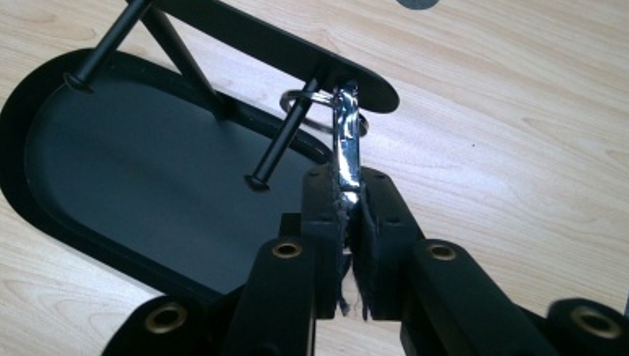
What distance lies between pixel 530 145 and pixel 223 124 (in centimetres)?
26.4

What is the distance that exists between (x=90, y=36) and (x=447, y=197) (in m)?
0.346

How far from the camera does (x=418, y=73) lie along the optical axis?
31.3cm

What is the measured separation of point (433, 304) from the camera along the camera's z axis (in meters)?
0.063

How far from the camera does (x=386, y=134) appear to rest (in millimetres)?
304

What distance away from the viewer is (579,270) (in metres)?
0.286

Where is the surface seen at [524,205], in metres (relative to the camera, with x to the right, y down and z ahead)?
(0.176, 0.023, 0.295)

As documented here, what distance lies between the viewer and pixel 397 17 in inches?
12.64

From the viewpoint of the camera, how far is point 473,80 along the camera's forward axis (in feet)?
1.024

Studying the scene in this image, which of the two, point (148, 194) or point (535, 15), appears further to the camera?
point (535, 15)

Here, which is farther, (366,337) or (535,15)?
(535,15)

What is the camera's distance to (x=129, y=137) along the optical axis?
30.1 centimetres

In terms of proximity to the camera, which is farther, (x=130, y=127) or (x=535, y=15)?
(x=535, y=15)

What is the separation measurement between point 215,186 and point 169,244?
0.060m

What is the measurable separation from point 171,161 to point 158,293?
0.354ft

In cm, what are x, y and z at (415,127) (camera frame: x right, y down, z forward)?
(8.7, -4.3, 30.5)

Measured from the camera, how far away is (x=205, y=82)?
0.242 metres
